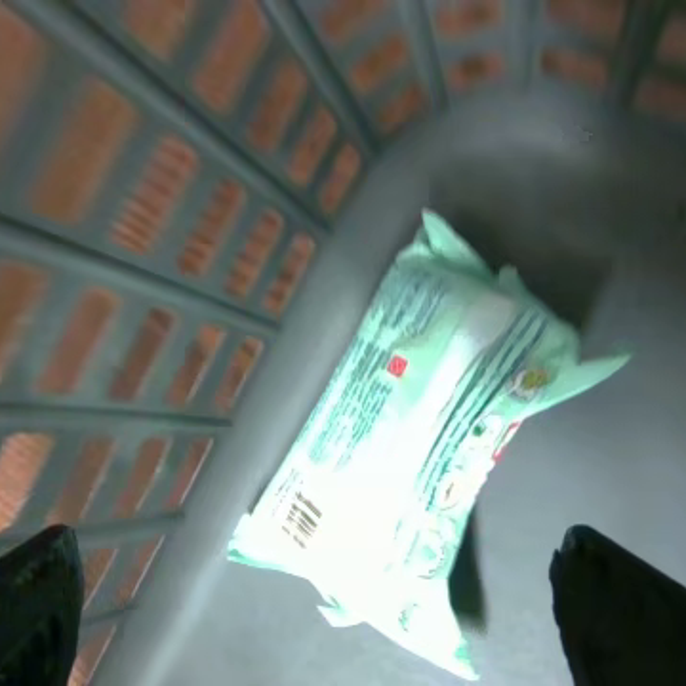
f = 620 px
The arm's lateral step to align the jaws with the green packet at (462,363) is 4 cm right.
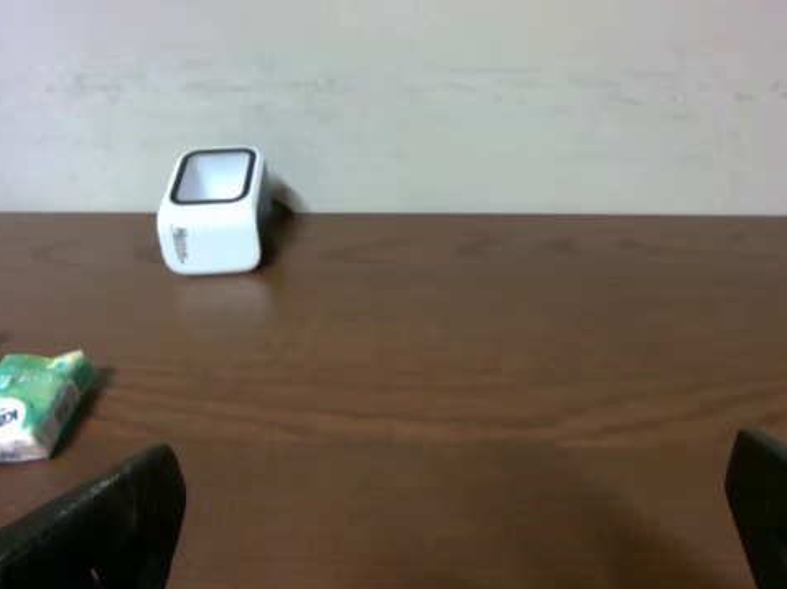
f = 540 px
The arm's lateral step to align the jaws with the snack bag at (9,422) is 24 cm left.
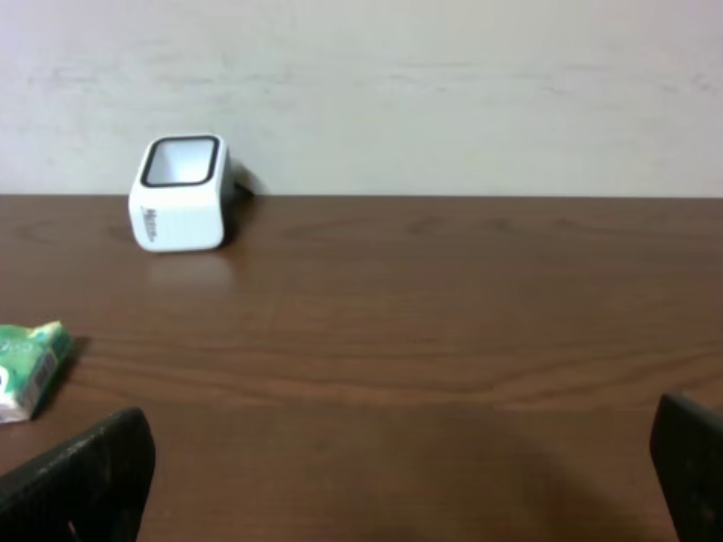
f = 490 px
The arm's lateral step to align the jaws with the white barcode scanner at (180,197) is 21 cm left.
